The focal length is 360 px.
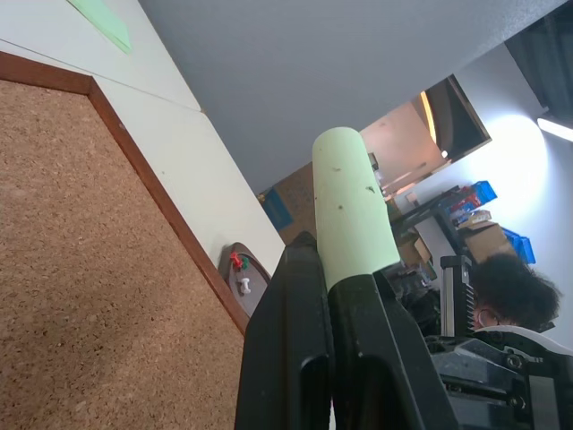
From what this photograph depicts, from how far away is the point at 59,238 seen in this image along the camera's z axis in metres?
0.158

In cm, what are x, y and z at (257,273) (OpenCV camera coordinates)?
(-3.1, 5.9, 36.8)

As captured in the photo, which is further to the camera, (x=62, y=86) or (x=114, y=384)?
(x=62, y=86)

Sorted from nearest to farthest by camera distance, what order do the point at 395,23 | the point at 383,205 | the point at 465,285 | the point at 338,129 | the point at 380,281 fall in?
the point at 380,281 < the point at 383,205 < the point at 338,129 < the point at 465,285 < the point at 395,23

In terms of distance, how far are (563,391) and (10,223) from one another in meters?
0.222

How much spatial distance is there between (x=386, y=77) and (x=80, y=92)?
576 millimetres

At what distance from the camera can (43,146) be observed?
0.179 meters

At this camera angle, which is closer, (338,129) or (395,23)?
(338,129)

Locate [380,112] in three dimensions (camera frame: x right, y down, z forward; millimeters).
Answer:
(187, -212, 705)

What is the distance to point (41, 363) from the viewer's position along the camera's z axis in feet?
0.406

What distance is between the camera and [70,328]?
0.460 ft

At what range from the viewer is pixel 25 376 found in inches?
4.61

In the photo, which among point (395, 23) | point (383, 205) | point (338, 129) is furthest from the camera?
point (395, 23)

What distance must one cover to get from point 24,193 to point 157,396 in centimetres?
11.0

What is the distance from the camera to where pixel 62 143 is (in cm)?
19.2

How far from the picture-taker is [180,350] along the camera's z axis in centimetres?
19.0

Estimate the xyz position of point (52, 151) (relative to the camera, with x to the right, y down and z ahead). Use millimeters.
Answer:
(-124, -35, 182)

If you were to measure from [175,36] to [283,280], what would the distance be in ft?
2.328

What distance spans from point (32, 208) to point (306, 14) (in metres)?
0.596

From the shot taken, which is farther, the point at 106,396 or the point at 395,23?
the point at 395,23

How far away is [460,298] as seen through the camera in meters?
0.177

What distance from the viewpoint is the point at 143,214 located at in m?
0.227

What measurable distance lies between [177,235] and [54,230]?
3.85 inches
